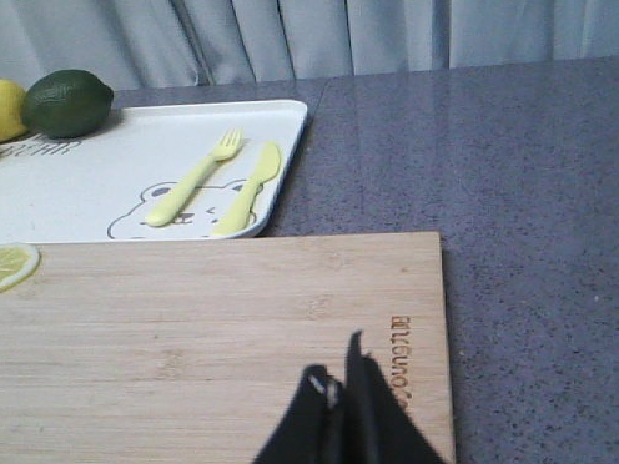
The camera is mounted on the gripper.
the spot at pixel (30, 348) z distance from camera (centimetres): 35
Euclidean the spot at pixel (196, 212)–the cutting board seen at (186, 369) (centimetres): 19
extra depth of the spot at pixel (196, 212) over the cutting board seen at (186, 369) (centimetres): 17
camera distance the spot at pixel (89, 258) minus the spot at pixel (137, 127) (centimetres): -23
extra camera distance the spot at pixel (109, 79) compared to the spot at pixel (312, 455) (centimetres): 70
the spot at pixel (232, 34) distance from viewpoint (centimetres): 72
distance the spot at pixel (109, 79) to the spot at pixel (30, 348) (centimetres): 51
